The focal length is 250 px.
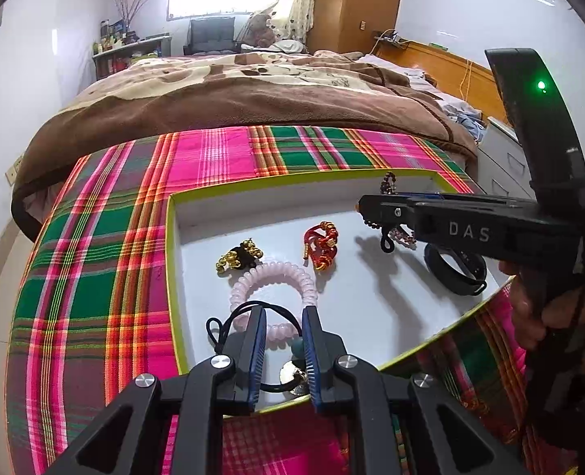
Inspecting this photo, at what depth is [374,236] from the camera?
0.206m

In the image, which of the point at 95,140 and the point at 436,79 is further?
the point at 436,79

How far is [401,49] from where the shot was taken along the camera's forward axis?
4.908 ft

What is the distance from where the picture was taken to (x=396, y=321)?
0.154 meters

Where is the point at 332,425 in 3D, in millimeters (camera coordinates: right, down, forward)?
(23, 101, 106)

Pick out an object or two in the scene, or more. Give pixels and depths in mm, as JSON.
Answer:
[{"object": "tray", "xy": [173, 273], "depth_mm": 131}]

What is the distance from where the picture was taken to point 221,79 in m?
0.659

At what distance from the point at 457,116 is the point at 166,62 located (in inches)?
61.97

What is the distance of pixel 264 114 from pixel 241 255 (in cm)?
54.9

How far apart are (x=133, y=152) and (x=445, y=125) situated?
39.95 inches

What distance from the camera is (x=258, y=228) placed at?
0.196 metres

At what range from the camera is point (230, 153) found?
0.913 ft

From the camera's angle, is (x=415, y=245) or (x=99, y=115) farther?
(x=99, y=115)

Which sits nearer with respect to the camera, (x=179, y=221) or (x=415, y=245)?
(x=179, y=221)

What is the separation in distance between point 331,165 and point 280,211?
110 millimetres

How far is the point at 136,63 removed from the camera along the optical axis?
3.512ft

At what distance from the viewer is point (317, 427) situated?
0.105 metres

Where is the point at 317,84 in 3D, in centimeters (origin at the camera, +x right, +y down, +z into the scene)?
(9.6, -58.0, 81.8)
